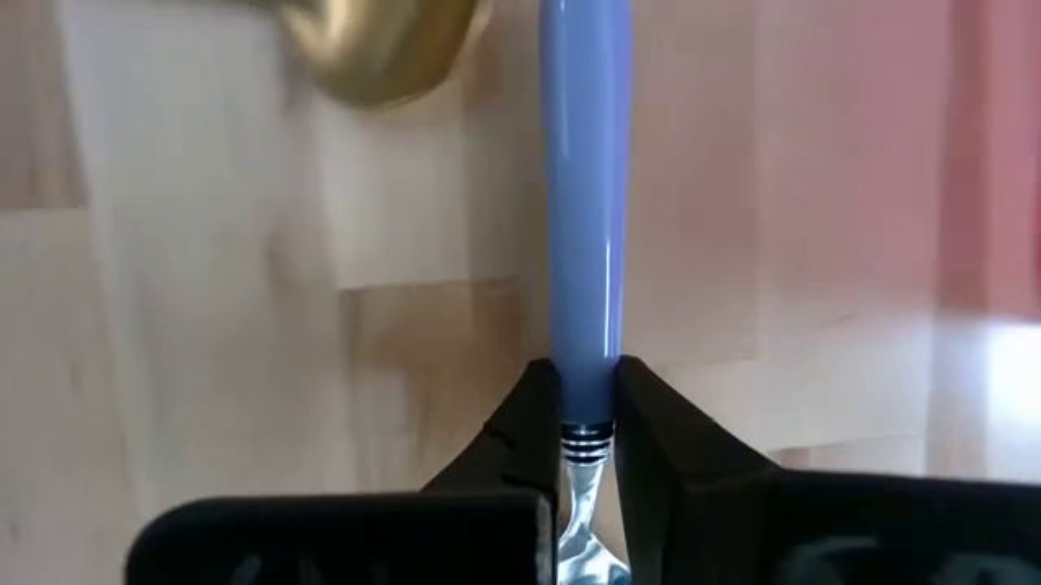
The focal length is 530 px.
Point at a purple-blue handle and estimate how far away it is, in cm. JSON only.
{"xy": [588, 25], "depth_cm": 9.1}
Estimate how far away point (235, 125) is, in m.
0.10
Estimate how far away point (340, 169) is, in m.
0.11
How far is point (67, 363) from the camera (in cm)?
10.7
